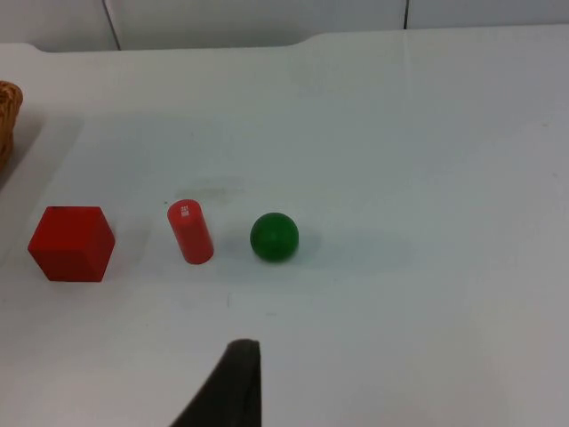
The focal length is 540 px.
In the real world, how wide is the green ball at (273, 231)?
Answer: 42 millimetres
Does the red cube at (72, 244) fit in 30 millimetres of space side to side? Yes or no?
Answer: No
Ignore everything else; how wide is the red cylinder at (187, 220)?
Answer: 26 millimetres
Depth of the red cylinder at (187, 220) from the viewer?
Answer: 450 millimetres
